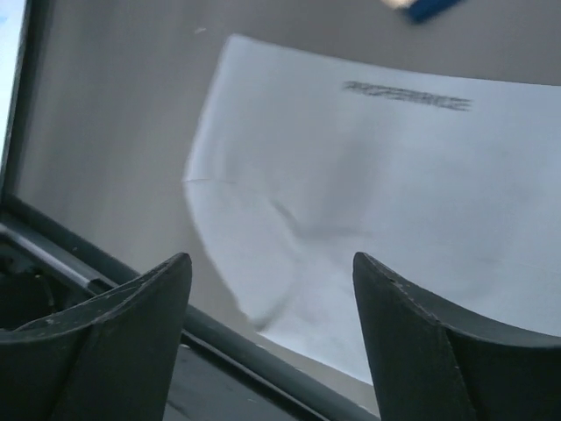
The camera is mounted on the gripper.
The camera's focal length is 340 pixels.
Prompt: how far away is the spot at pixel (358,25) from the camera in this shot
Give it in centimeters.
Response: around 24.1cm

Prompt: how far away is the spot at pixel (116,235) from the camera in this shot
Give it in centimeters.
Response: around 33.5cm

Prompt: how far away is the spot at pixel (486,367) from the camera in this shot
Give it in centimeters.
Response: around 5.6cm

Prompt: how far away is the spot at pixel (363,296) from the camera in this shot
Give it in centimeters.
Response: around 13.4cm

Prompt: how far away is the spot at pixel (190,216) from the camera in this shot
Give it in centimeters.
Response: around 30.3cm

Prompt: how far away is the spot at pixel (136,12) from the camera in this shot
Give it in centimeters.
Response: around 30.2cm

